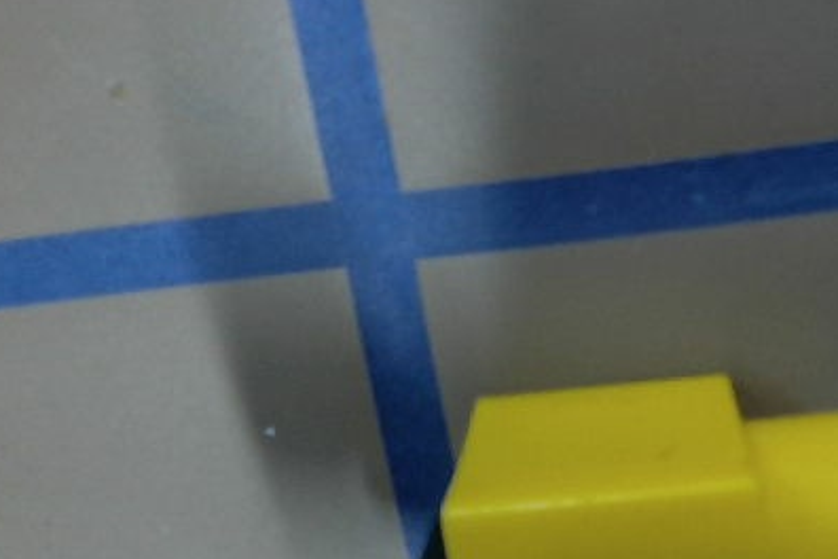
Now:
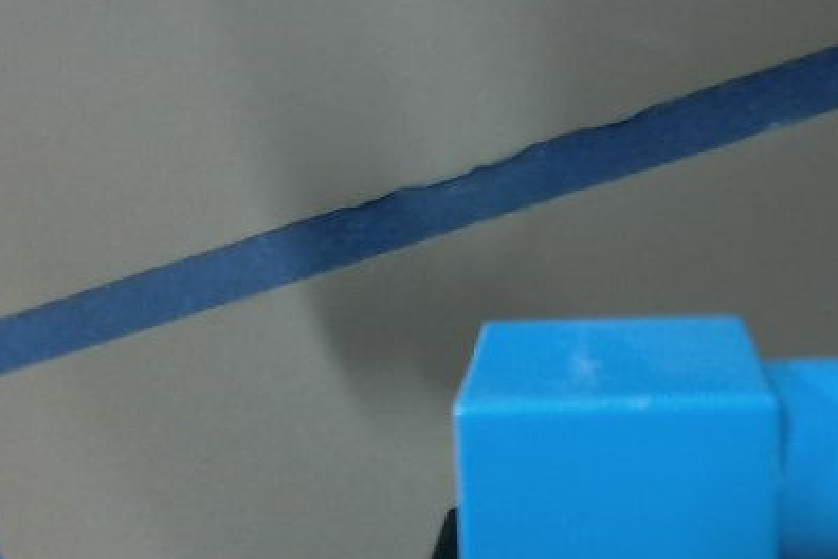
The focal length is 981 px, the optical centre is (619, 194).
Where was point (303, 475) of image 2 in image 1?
out of view
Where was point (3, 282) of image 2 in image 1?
out of view
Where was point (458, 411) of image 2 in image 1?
moved
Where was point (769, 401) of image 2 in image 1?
moved
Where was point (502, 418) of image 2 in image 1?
moved
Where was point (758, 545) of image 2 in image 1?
moved
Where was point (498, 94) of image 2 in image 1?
out of view
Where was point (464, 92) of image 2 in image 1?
out of view
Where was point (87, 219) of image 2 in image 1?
out of view
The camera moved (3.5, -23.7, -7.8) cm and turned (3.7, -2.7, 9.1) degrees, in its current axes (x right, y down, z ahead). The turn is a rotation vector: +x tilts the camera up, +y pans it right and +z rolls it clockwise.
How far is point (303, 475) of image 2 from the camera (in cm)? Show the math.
Same point in image 1: out of view, so can't triangulate
Depth by eye: about 17.9 cm
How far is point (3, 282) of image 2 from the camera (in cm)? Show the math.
Same point in image 1: out of view, so can't triangulate
Depth by eye: about 17.4 cm
